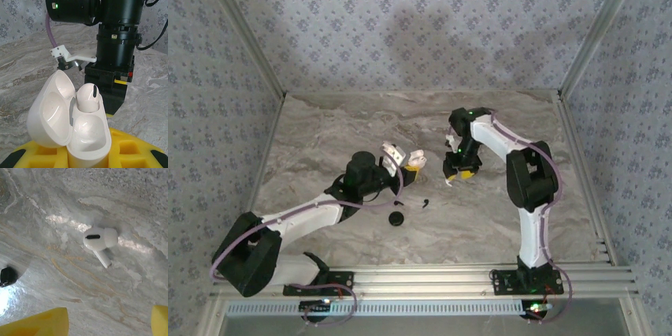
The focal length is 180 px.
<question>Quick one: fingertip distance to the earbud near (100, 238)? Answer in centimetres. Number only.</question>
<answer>4.5</answer>
